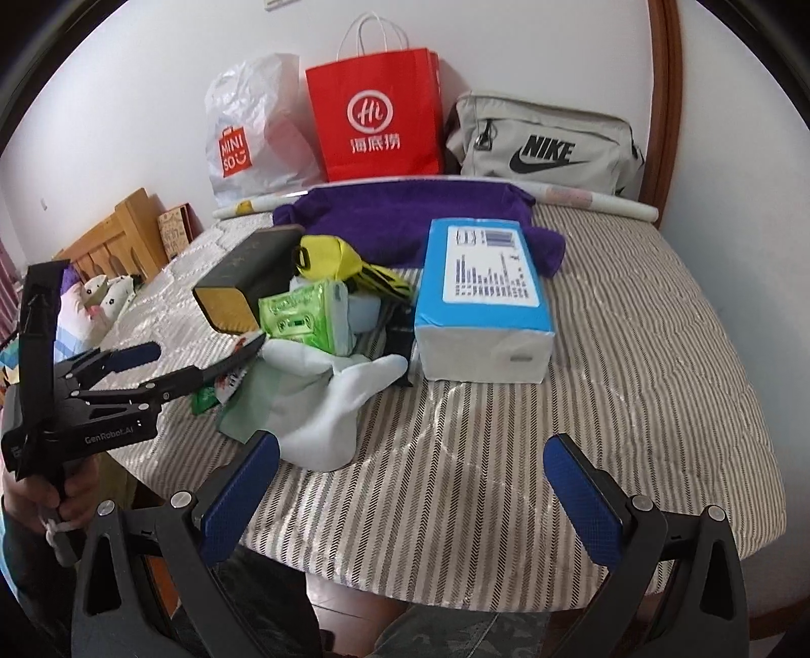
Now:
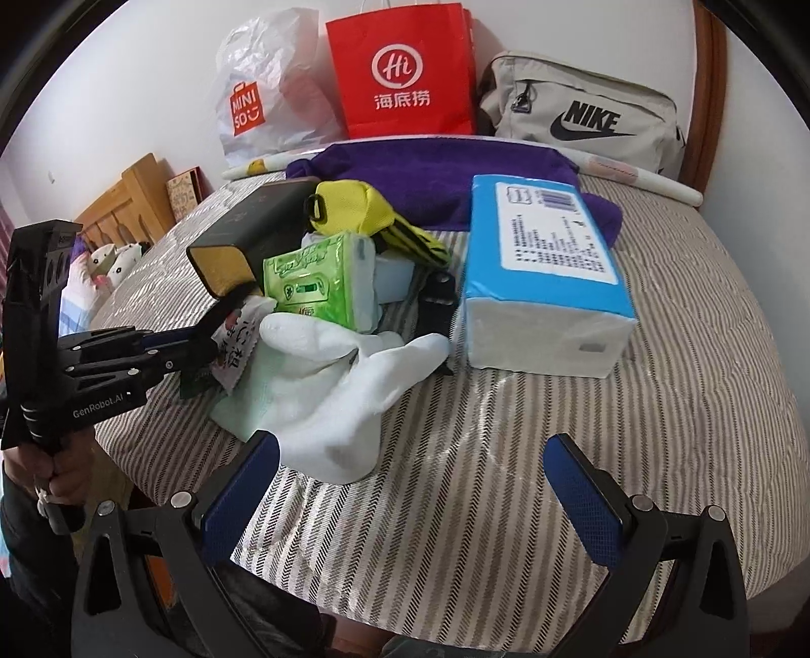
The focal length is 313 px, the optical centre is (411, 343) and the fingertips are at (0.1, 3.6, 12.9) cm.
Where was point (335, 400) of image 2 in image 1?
[318, 407]
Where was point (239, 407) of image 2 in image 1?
[244, 419]
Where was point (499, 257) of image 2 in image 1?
[442, 293]
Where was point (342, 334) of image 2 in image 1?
[322, 356]
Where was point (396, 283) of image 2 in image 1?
[366, 316]
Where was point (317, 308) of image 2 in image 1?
[305, 338]
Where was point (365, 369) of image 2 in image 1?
[339, 381]
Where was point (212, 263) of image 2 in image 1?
[214, 301]
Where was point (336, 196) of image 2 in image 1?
[317, 248]
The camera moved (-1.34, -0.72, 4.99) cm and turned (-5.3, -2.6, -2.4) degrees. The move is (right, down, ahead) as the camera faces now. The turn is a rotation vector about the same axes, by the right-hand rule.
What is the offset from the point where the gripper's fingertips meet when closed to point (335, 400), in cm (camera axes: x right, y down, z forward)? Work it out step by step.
Same point in image 1: (318, 407)
Lens distortion: small
With the camera's turn undone = (318, 407) rotated by (5.3, 2.6, 2.4) degrees = (333, 373)
Shift in y = 373 - 400 = -27 px
Pixels from centre = 373 - 343 = 30 px
Depth = (focal length * move down - pixels from centre * move ahead) / shift = (313 * (-0.72) - 30 * 4.99) / (-27) = (-225.36 - 149.7) / (-27) = -375.06 / (-27) = 13.9 cm
Right of the camera ~ -3.5 cm
Down from the camera ~ 2.7 cm
Offset = (right, down, depth) - fingertips = (-3.5, 2.7, 13.9) - (0.1, 3.6, 12.9) = (-3.6, -0.9, 1.0) cm
Between the fingers? maybe
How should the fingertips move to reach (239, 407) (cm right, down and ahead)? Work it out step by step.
Same point in image 1: (244, 419)
Lens distortion: too large to triangulate
Depth by eye ~ 16.3 cm
Right of the camera ~ -10.3 cm
Down from the camera ~ 3.8 cm
Offset = (right, down, depth) - fingertips = (-10.3, 3.8, 16.3) - (0.1, 3.6, 12.9) = (-10.4, 0.2, 3.4) cm
Between the fingers? no
